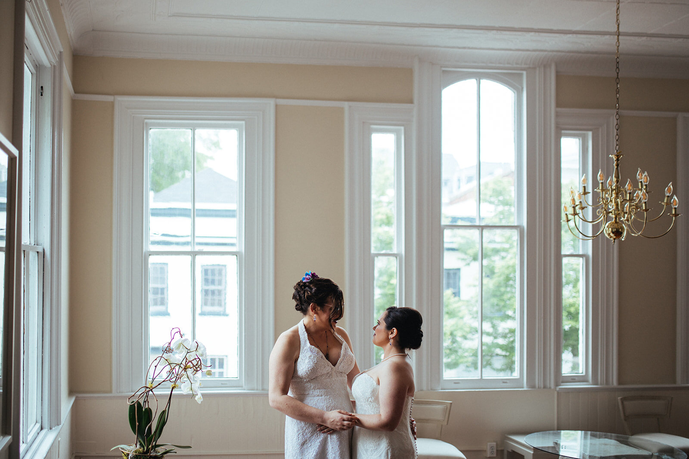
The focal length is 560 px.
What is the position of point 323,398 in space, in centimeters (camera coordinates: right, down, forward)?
(-10, 81, 271)

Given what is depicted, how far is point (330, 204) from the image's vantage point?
14.3ft

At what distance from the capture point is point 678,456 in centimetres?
358

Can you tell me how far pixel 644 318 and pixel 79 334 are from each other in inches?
175

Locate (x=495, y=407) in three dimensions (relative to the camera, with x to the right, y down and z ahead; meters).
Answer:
(1.19, 1.41, 4.46)

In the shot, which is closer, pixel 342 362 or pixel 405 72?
pixel 342 362

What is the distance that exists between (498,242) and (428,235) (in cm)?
63

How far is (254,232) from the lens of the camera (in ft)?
14.1

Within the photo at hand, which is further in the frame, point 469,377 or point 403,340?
point 469,377

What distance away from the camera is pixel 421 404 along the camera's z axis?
14.1 ft

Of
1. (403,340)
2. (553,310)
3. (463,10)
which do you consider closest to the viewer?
(403,340)

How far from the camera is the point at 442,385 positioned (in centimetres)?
449

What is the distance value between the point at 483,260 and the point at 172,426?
2716 mm

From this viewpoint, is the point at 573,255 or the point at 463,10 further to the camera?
the point at 573,255

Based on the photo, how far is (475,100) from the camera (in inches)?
183

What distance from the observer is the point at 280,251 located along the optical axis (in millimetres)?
4301

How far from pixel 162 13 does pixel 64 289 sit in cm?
195

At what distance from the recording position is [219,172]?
172 inches

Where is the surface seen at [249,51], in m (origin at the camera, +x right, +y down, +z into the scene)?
(-0.72, -1.35, 4.28)

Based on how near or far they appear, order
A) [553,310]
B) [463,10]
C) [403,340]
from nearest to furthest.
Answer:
[403,340] < [463,10] < [553,310]

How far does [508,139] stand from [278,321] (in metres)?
2.39

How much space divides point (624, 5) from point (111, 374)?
172 inches

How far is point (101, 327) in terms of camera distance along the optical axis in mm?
4113
